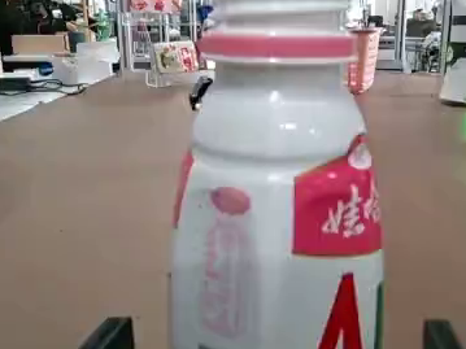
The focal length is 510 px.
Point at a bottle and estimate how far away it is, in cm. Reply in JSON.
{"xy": [275, 269], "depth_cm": 12.0}
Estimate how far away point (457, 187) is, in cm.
60.3
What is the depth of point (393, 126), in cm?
95.3
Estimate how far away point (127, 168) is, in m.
0.654
